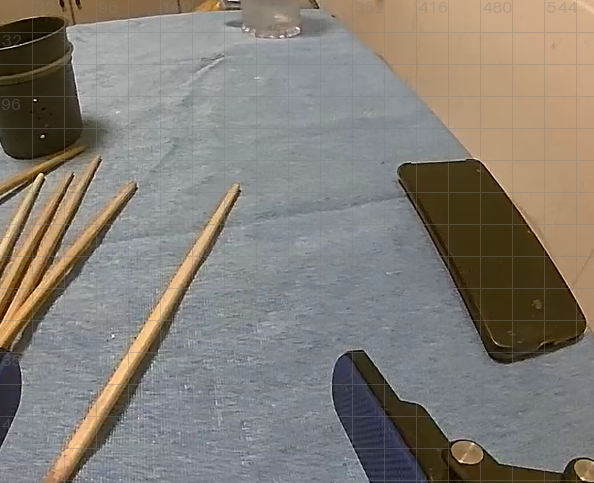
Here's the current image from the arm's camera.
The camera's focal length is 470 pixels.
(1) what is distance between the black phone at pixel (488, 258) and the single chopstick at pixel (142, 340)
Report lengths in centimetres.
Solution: Approx. 20.5 centimeters
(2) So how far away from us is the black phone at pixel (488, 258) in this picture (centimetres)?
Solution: Approx. 27.3 centimeters
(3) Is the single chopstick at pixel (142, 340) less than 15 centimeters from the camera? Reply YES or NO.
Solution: NO
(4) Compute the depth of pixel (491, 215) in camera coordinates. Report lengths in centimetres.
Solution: Approx. 30.2 centimeters
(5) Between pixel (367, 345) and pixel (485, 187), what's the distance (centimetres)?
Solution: Approx. 16.5 centimeters
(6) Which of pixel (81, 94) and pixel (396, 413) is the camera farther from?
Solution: Pixel (81, 94)
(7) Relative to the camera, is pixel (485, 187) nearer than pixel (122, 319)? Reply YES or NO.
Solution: NO
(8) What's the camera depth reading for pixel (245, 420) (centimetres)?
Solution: Approx. 19.4 centimeters
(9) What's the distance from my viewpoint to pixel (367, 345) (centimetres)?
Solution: Approx. 23.2 centimeters
